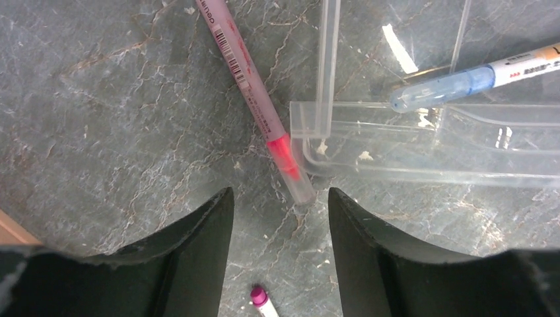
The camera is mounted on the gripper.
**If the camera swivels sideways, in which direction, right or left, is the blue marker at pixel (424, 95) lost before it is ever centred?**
left

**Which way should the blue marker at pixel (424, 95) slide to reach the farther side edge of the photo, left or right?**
left

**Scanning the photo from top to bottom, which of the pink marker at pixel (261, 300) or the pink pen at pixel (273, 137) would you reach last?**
the pink marker

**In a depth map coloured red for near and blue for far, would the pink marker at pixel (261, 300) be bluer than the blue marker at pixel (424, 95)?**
yes

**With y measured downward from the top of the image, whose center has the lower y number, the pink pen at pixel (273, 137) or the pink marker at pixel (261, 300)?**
the pink pen

